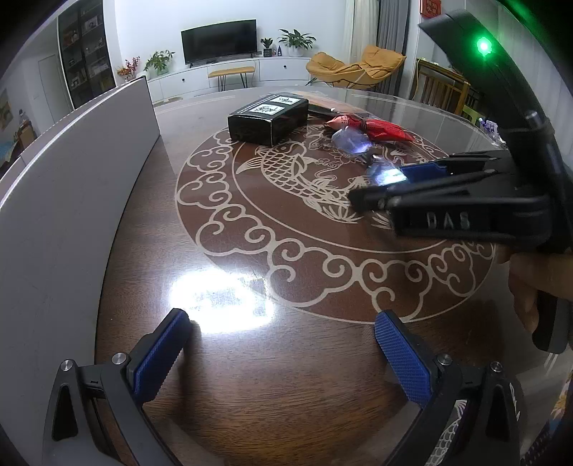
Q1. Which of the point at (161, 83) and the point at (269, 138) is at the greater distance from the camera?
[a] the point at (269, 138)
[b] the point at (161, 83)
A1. b

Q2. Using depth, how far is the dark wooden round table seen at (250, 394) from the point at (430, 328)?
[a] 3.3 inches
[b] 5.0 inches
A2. b

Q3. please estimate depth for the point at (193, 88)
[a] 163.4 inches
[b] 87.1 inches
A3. b

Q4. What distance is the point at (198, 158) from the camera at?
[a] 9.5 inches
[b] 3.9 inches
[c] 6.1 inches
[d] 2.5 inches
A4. a

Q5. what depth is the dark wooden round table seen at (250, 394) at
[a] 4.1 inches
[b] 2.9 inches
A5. a

